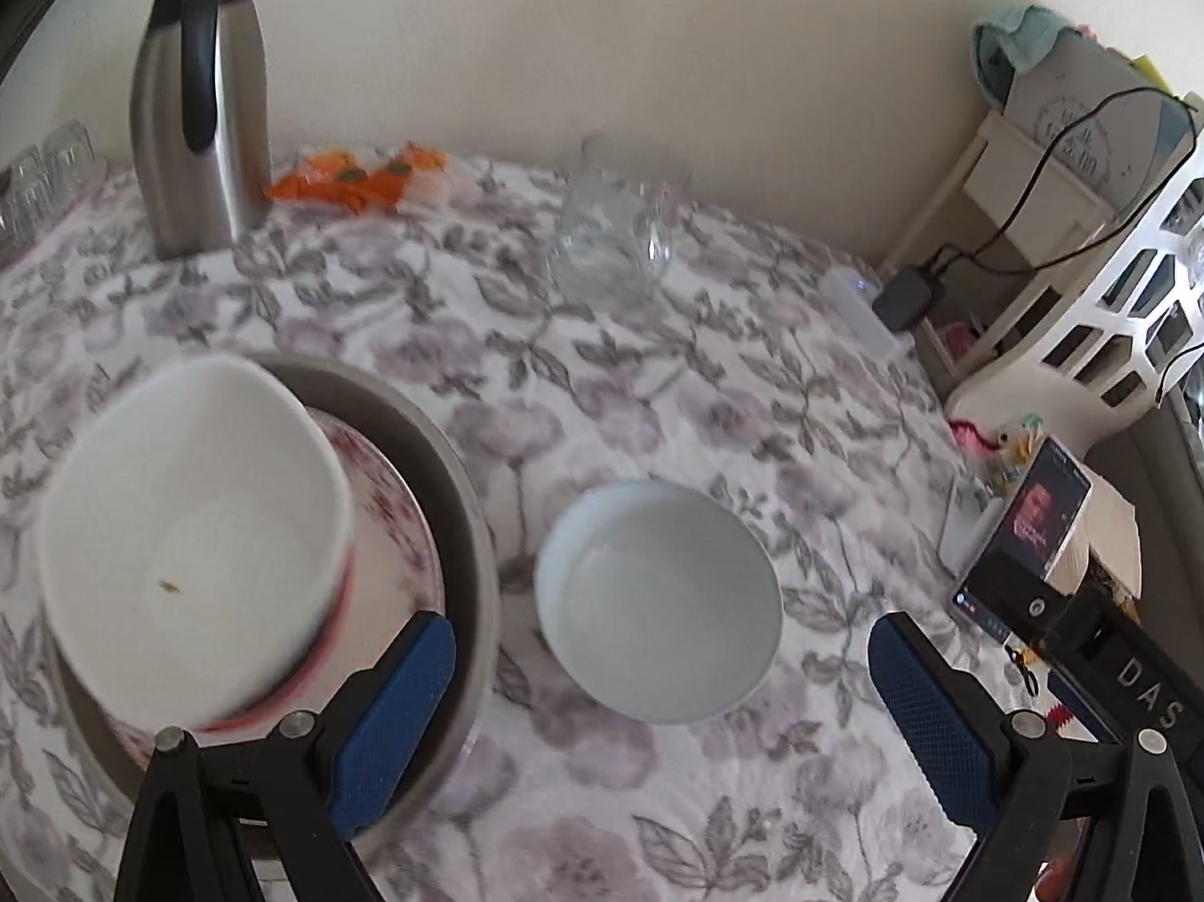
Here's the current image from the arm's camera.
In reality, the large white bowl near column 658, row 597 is 0.114m wide.
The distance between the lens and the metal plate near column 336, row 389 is 0.206m.
